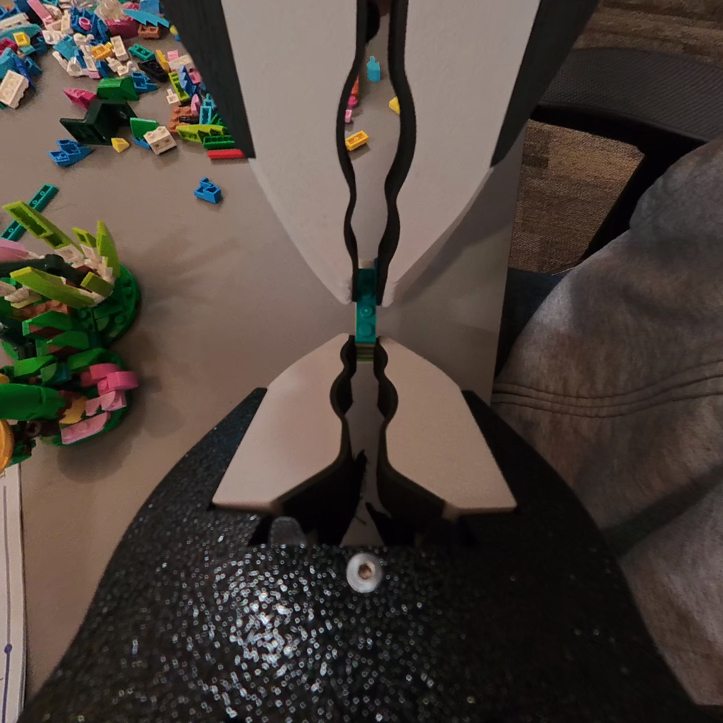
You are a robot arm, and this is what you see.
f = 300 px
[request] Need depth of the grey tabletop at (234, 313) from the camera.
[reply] around 18.4 centimetres
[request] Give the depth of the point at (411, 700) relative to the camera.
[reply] around 3.8 centimetres
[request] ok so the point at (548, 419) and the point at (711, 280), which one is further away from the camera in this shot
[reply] the point at (548, 419)
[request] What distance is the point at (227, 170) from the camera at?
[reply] around 21.5 centimetres
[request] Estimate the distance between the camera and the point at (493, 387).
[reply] around 24.8 centimetres
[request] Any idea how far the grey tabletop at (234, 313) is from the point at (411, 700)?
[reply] around 18.2 centimetres
